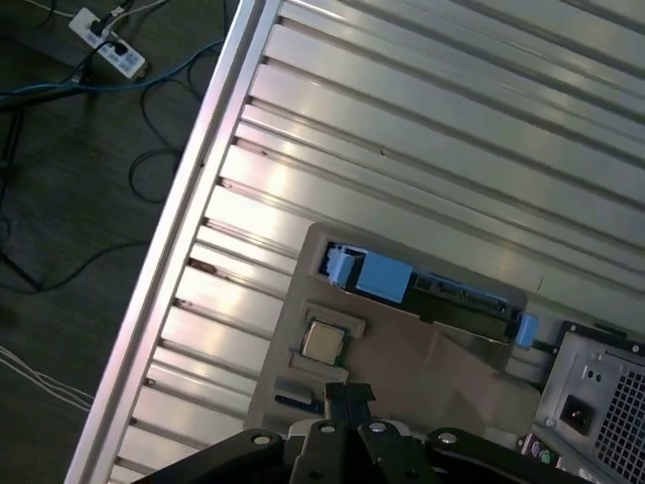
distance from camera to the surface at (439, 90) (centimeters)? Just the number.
37.4
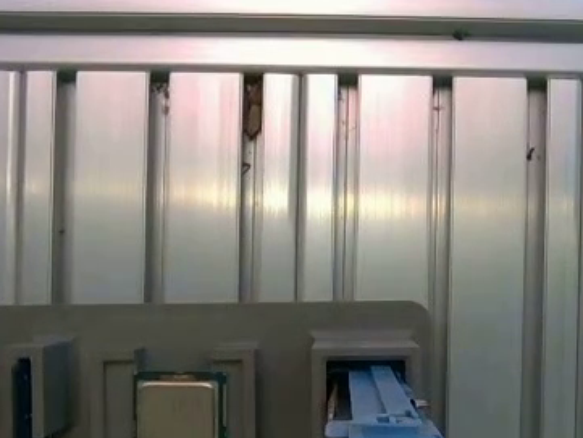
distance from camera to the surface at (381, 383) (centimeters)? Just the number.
18.2
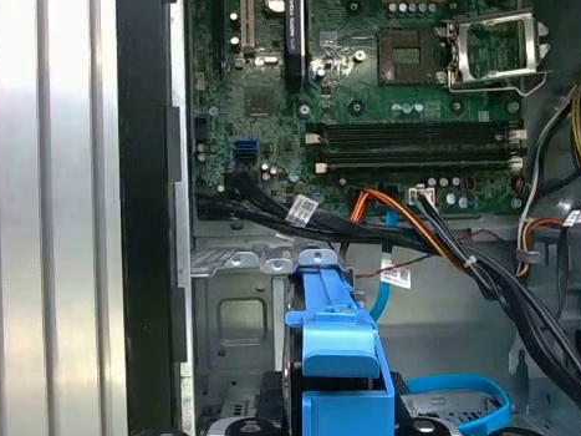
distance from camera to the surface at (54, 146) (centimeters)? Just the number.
37.5
